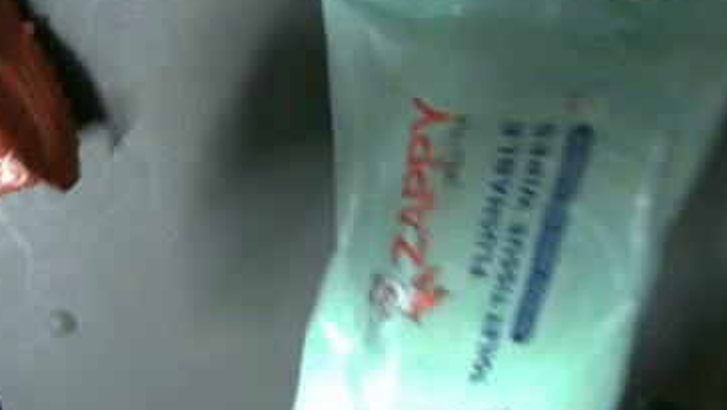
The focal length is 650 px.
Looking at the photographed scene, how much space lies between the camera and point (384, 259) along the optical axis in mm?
130

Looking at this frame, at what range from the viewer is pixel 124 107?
12.9cm

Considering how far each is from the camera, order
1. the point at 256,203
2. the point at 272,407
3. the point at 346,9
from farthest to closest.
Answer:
1. the point at 272,407
2. the point at 256,203
3. the point at 346,9

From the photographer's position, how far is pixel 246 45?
5.00 inches

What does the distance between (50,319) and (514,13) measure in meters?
0.120

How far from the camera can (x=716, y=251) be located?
0.161 m

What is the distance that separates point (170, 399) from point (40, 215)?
0.184ft

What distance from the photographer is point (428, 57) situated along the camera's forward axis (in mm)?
118

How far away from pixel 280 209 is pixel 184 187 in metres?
0.021

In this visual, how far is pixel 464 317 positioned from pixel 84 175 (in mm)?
85

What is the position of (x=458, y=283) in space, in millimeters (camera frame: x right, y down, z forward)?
(19, 16, 132)

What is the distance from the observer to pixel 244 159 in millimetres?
137

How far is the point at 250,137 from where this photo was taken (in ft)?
0.443

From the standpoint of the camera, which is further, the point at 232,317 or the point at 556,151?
the point at 232,317

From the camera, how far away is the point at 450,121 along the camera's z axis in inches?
4.72

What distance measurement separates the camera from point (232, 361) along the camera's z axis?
15.6 cm

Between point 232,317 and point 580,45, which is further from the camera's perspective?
point 232,317

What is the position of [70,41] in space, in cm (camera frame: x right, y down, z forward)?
(-5.7, -3.2, 12.2)

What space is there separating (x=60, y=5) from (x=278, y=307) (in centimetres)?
8.0

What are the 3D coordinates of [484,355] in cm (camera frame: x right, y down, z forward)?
(2.5, 3.2, 14.0)

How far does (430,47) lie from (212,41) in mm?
42

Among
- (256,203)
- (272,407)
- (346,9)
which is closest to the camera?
(346,9)
